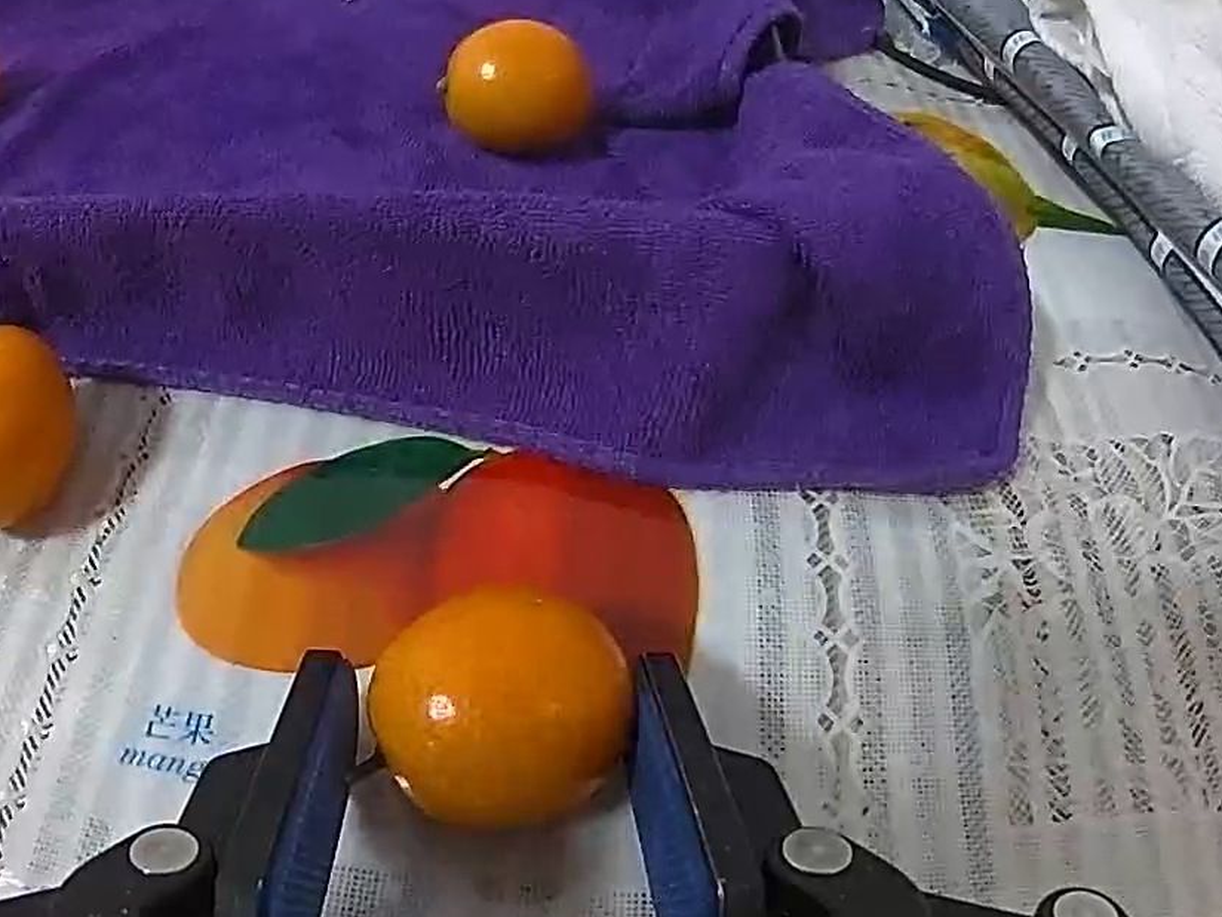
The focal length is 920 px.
Pulling the purple towel seen at x=343, y=215 to centre it in the picture: is the trailing edge its right or left side? left
Of the two sideways gaps around the purple towel seen at x=343, y=215, is the gap to the left border the smaller one? yes
